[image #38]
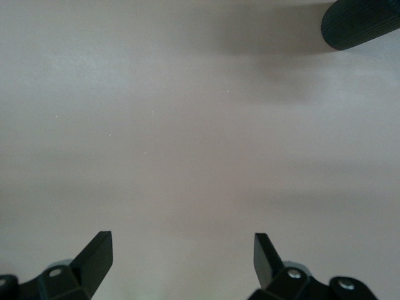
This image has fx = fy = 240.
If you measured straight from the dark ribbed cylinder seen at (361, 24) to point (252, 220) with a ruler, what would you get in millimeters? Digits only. 436
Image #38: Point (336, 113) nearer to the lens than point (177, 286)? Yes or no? yes
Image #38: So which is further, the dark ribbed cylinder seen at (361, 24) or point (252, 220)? point (252, 220)
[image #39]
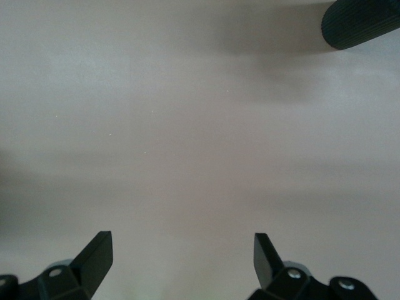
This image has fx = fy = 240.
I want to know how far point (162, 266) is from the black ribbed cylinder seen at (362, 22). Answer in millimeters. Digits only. 649
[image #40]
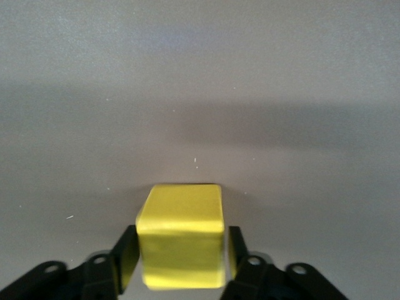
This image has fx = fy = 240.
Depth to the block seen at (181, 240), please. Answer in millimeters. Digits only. 137
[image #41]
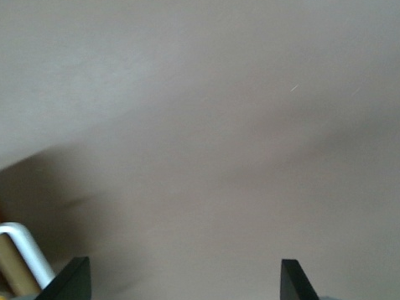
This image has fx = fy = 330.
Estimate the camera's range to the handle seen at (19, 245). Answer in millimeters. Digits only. 384
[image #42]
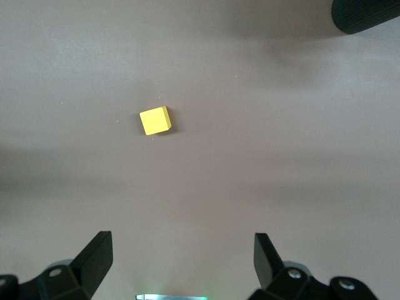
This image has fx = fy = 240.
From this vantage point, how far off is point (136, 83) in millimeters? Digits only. 530
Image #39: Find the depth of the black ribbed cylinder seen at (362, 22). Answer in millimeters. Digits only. 354
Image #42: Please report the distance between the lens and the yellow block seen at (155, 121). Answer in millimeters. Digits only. 502
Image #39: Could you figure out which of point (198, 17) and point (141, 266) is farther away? point (141, 266)
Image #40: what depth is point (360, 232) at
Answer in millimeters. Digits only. 193
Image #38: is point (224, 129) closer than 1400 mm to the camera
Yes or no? yes
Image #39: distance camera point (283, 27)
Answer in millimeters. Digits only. 495
